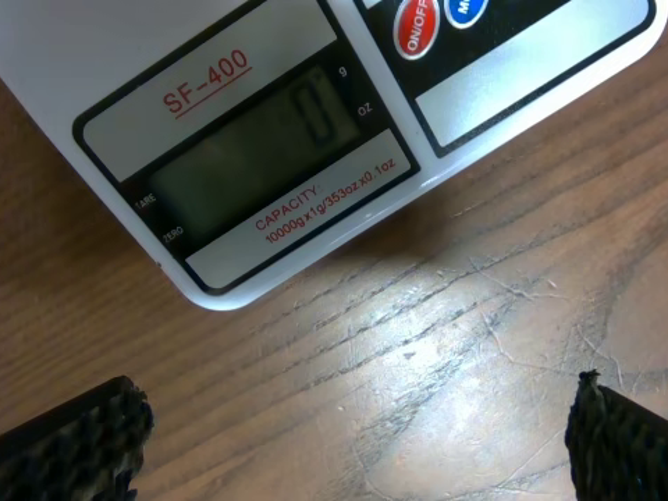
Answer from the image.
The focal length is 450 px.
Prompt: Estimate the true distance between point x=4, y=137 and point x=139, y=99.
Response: I'd say 5 cm.

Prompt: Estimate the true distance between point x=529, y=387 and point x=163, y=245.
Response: I'd say 13 cm.

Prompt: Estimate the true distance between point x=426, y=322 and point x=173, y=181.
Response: I'd say 9 cm.

